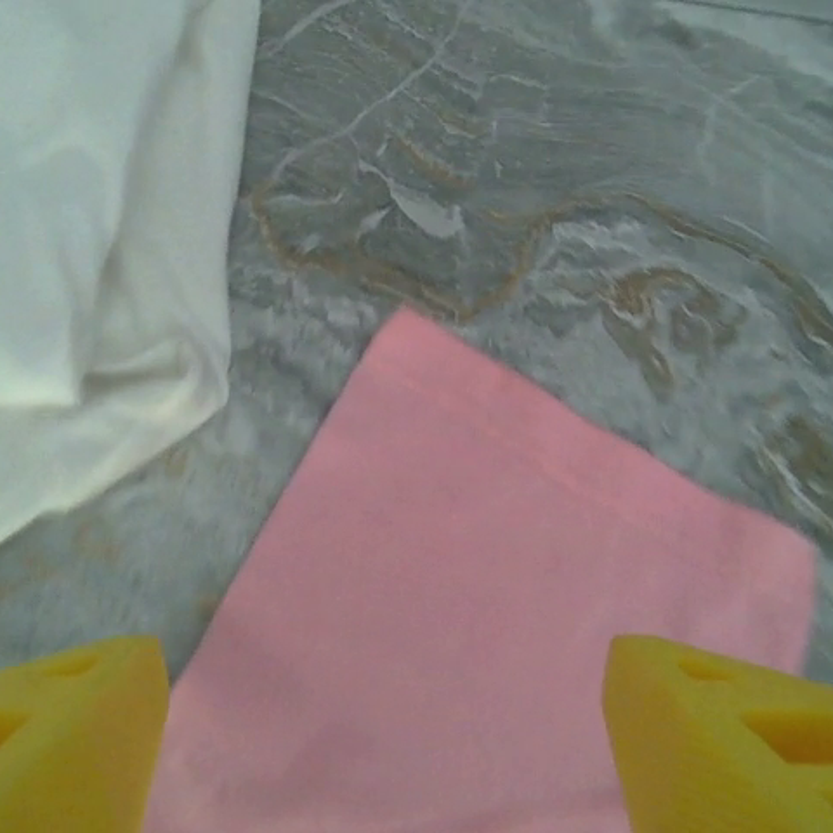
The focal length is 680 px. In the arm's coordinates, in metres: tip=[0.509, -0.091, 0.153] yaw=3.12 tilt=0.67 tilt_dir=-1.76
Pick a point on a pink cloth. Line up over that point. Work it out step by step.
Pink cloth: pixel (394, 672)
Spot straight below the gripper: (332, 612)
Gap right in the image ≈ 0.020 m
Gap up in the image ≈ -0.019 m
Image right, in the arm's axes = (cos(yaw), sin(yaw)) = (cos(3.12), sin(3.12)) = (-1.000, 0.022)
Image up, in the arm's axes = (-sin(yaw), cos(yaw)) = (-0.022, -1.000)
Move = gap right × image right + gap up × image up = 0.020 × (-1.000, 0.022) + (-0.019) × (-0.022, -1.000) = (-0.020, 0.019) m
Goal = tip + move = (0.509, -0.091) + (-0.020, 0.019) = (0.489, -0.072) m
Distance to move = √((-0.020)² + 0.019²) = 0.028 m
Lined up before moving (within 0.02 m)? 0.028 ≥ 0.02, so no
